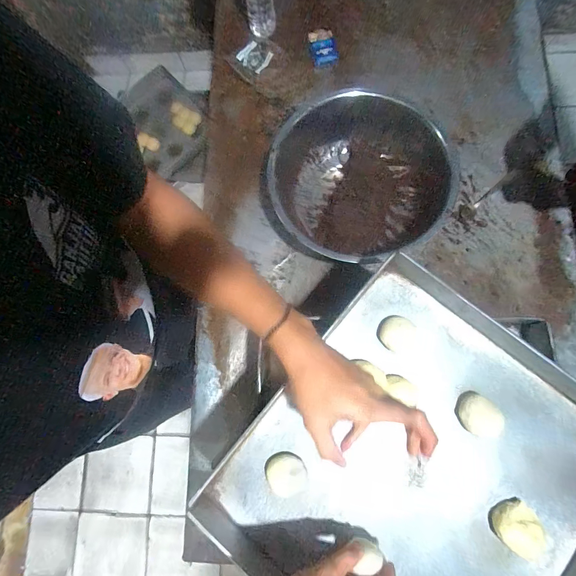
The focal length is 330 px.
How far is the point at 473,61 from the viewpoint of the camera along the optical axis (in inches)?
33.50

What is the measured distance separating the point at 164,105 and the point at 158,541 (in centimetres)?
191.2

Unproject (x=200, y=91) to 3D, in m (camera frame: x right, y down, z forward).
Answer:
(-0.436, -0.979, 1.639)

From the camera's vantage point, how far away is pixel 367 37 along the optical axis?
992 millimetres

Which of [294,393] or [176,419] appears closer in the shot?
[294,393]

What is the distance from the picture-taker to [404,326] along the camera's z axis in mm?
500

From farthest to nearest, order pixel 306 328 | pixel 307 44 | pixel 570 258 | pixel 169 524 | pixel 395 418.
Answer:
pixel 169 524, pixel 307 44, pixel 570 258, pixel 306 328, pixel 395 418

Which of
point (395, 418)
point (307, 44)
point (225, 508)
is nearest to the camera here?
point (395, 418)

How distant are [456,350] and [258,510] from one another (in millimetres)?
379

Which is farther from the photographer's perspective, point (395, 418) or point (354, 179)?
point (354, 179)

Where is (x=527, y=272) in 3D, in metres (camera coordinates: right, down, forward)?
(0.523, -0.035, 0.718)

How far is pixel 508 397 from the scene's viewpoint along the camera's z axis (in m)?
0.489

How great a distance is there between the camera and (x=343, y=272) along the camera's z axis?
28.38 inches

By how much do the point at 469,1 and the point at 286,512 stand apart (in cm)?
130.2

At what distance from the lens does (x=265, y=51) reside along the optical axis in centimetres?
83.0

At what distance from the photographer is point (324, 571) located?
0.375 meters

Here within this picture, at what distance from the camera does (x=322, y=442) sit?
33.3 cm

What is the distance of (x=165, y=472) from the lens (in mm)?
1351

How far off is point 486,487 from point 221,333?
1.728 feet

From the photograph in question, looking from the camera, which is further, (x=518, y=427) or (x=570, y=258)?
(x=570, y=258)

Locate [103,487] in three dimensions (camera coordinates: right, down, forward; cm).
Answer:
(-75.2, 81.4, 134.2)

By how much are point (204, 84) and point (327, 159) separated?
1323 millimetres

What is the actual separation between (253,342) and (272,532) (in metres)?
0.329
